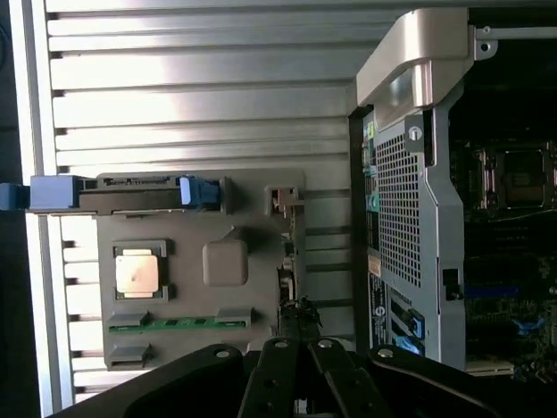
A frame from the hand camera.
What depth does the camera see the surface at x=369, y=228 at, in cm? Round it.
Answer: 35 cm
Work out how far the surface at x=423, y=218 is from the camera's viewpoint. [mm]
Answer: 233 mm
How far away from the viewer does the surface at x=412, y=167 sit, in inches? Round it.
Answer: 10 in
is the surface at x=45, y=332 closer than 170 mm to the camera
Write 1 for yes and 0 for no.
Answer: 0
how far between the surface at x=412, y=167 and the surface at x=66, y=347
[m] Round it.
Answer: 0.39 m
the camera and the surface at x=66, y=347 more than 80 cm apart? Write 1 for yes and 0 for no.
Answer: 0
